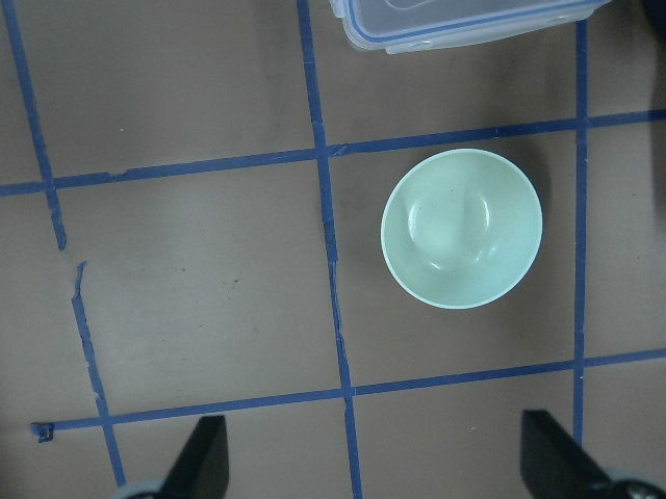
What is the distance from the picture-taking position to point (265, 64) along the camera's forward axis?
1.367ft

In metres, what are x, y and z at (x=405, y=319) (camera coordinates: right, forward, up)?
(0.069, 0.475, -0.069)

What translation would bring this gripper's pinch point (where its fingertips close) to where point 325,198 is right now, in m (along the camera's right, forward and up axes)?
(-0.021, 0.285, 0.105)

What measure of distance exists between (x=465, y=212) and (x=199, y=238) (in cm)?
24.8

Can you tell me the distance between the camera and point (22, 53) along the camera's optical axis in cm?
40.7

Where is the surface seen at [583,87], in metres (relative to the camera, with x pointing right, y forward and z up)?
(0.221, 0.431, 0.144)

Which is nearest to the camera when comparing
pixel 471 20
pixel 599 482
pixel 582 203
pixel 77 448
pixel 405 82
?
pixel 599 482

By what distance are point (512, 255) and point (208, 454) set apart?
0.362 m

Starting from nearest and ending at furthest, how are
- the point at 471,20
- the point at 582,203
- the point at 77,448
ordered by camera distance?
1. the point at 471,20
2. the point at 582,203
3. the point at 77,448

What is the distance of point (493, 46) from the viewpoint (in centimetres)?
42.0

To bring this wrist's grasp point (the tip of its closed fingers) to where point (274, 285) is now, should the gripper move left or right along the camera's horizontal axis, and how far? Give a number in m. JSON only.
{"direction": "left", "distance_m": 0.070}

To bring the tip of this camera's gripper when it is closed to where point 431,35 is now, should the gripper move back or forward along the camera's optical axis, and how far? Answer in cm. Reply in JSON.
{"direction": "forward", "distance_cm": 18.2}

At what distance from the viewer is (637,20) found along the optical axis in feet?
1.374

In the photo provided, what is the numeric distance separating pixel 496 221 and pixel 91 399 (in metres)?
0.430

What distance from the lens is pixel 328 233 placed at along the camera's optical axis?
0.452 metres

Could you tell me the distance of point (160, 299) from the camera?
0.460 m

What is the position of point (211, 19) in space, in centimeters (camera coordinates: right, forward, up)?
(-10.4, 40.7, 19.4)

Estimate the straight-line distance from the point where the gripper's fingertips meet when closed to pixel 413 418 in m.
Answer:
0.365

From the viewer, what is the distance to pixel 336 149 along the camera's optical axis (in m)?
0.435

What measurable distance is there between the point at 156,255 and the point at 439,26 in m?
0.310

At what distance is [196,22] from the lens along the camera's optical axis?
0.407 m

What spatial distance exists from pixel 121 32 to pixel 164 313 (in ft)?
0.825

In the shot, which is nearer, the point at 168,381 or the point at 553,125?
the point at 553,125

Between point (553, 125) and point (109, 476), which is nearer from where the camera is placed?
point (553, 125)

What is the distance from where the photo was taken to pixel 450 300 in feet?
1.398

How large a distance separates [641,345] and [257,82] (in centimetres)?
45.5
